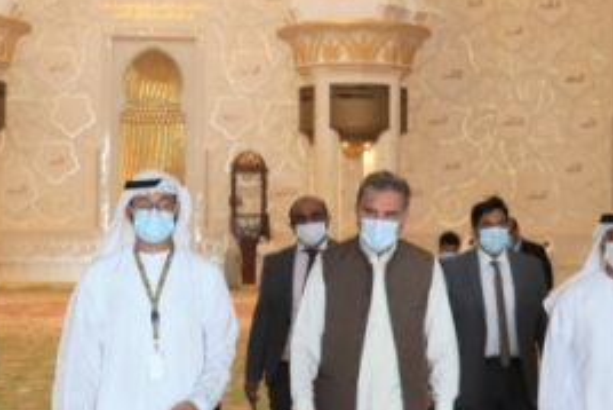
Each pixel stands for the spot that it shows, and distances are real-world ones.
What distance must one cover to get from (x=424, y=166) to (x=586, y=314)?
12636mm

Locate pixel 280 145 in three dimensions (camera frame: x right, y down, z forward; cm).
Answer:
(-32, -71, 1597)

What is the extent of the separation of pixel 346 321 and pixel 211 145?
1277cm

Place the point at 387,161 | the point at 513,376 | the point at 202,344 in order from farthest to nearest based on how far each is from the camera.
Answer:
1. the point at 387,161
2. the point at 513,376
3. the point at 202,344

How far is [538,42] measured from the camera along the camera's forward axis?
16.4 m

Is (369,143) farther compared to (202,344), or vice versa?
(369,143)

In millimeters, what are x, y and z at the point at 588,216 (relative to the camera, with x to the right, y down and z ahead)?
(3468, 140, 16390)

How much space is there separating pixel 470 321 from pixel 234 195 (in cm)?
1138

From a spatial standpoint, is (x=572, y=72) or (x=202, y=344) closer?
(x=202, y=344)

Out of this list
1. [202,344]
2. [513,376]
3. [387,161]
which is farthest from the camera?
[387,161]

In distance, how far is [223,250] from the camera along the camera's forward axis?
51.2 feet

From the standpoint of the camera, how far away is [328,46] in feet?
47.0

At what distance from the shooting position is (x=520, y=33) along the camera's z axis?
16.4 metres

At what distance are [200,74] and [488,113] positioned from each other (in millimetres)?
3547

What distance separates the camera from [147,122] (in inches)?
629

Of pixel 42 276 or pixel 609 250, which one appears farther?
pixel 42 276

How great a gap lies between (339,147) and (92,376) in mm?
11629

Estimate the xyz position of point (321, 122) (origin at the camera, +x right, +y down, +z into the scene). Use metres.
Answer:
(0.16, -0.91, 14.64)

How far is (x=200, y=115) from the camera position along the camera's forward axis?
52.2 ft

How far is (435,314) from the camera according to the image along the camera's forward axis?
11.0 feet

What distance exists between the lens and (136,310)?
3141mm

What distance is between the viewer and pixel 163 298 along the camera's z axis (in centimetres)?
316

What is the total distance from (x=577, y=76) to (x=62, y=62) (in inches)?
246
